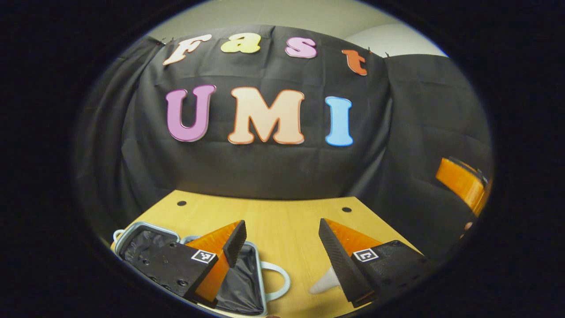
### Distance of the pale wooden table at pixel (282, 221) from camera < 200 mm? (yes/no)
No

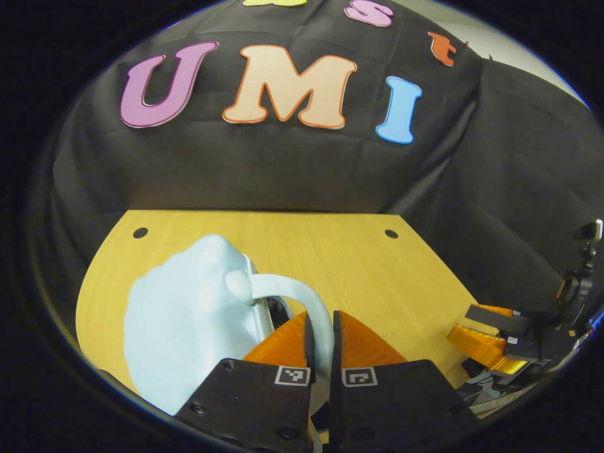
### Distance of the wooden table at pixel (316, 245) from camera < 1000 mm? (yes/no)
Yes

